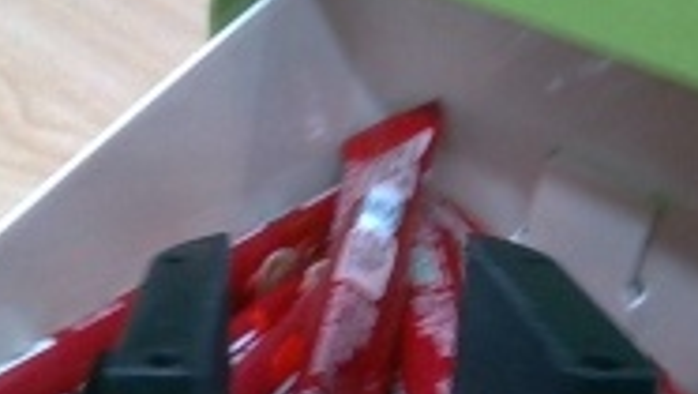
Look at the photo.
the white box @ [91, 253] depth value (inches): 6.0
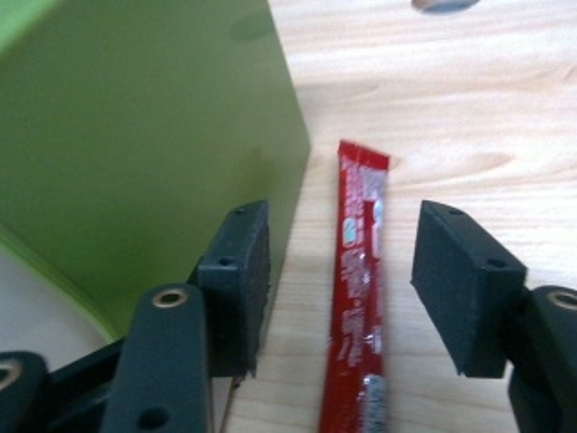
the green lid @ [128, 143] depth value (inches): 3.4
